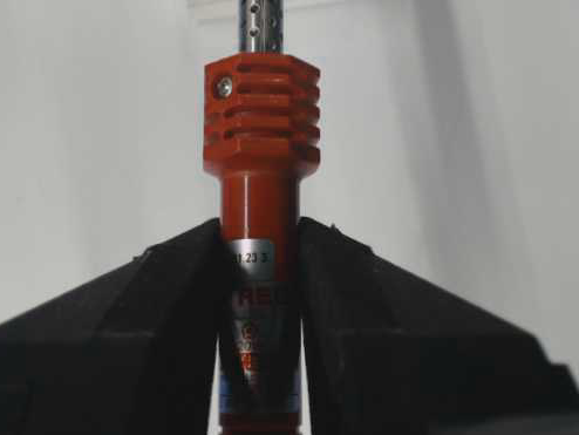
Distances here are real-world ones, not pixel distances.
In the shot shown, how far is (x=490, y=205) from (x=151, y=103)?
0.113m

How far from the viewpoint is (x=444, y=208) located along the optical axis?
0.802 ft

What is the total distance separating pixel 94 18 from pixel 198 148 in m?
0.053

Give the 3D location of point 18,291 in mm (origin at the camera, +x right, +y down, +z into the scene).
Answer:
(-86, 23, 238)

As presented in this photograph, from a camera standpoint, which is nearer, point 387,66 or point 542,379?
point 542,379

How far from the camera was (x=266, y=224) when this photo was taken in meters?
0.150

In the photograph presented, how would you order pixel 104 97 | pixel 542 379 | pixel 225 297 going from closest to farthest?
pixel 542 379 → pixel 225 297 → pixel 104 97

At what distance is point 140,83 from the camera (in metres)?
0.241

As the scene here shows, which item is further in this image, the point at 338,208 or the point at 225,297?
the point at 338,208

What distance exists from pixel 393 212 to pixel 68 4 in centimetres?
12.3

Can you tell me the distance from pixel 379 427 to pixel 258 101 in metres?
0.091

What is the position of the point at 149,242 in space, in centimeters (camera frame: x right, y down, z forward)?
(-4.4, 0.8, 24.0)

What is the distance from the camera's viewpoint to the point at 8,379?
0.074m

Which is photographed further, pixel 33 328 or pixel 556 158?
pixel 556 158

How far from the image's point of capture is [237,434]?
0.469 feet

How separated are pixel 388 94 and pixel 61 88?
0.104 m

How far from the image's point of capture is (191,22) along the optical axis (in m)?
0.242

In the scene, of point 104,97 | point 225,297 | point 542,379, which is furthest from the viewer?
point 104,97

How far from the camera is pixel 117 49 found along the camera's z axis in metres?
0.241

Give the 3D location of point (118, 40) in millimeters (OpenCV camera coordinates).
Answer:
(-54, -56, 241)

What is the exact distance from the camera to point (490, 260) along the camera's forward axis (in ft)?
0.802

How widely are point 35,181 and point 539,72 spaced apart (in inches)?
6.48

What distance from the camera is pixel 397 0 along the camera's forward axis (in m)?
0.245
